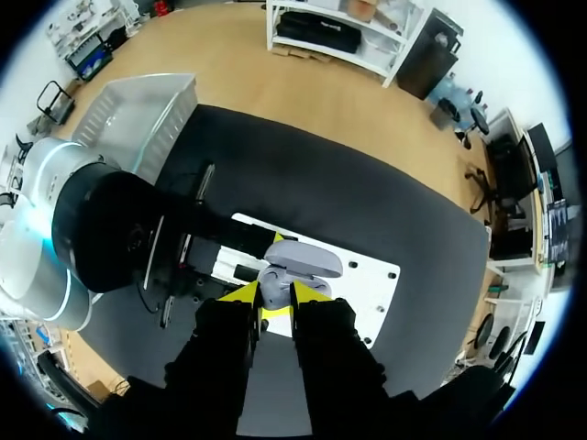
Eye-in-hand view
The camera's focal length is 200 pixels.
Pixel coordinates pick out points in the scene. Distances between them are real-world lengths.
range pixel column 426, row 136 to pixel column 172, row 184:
1851 mm
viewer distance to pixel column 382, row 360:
256 mm
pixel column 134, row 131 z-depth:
331 mm
